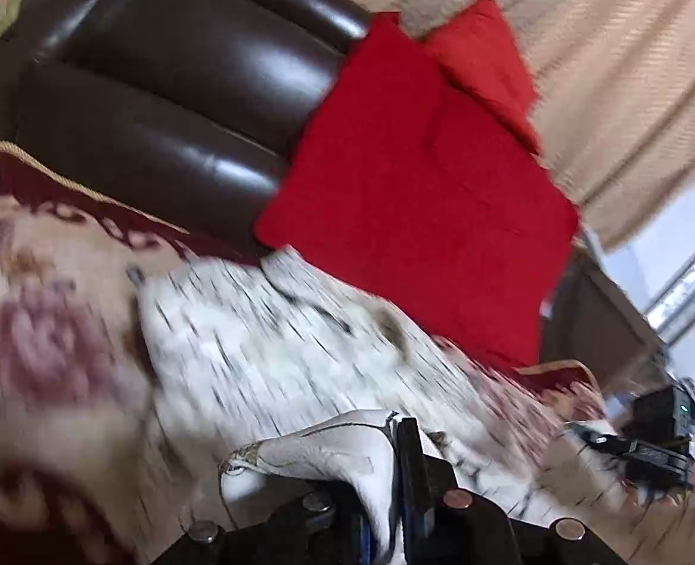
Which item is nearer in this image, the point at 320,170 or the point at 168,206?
the point at 168,206

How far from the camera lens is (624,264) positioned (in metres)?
1.937

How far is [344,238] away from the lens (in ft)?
1.950

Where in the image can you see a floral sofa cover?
[18,341]

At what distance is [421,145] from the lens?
2.179 feet

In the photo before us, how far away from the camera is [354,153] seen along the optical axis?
58.0 cm

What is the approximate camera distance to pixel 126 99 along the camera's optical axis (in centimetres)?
41.4

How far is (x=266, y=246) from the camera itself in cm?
52.6

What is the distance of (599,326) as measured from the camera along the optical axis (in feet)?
3.589

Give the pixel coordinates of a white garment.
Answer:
(274,341)

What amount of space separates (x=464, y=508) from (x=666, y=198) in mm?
2033

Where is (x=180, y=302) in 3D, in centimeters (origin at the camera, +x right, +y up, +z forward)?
(-15.2, -1.4, 30.8)

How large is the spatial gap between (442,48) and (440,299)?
55.4cm

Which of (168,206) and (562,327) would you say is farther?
(562,327)

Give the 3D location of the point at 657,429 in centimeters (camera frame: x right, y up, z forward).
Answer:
(26.9, -11.7, 21.3)

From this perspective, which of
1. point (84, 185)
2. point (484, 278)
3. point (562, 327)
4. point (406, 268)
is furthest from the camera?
point (562, 327)

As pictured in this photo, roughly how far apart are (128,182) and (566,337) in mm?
1404

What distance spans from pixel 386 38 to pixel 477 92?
253 mm

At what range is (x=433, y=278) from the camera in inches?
28.33

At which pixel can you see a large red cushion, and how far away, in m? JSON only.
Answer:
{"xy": [417, 186], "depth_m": 0.673}
